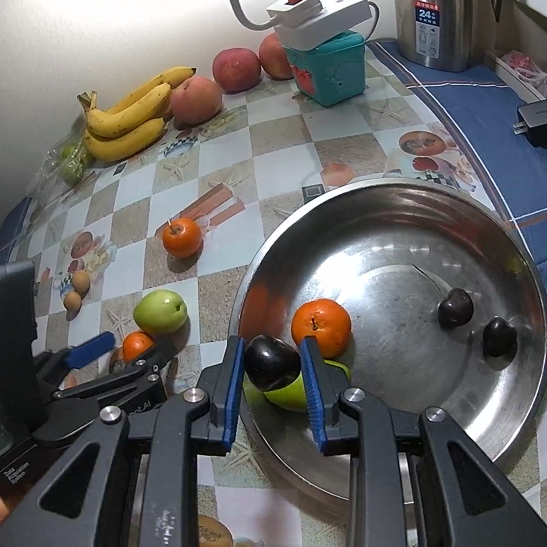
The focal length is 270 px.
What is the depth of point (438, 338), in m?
0.17
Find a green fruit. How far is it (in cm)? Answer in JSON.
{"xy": [160, 312], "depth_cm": 20.4}
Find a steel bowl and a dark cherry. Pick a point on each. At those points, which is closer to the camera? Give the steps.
Steel bowl: pixel (383, 247), depth ≈ 20.6 cm
Dark cherry: pixel (271, 364), depth ≈ 11.5 cm
Depths: 11.5 < 20.6
Closer: dark cherry
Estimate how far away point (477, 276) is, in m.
0.17
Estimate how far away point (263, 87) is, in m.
0.34
